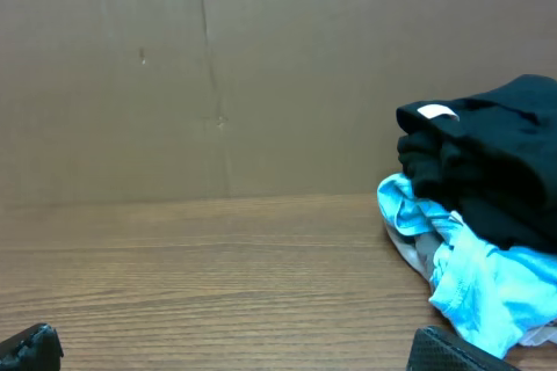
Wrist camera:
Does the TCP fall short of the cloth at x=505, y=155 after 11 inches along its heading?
No
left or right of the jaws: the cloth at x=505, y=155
right
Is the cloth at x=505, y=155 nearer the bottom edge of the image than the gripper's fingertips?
No
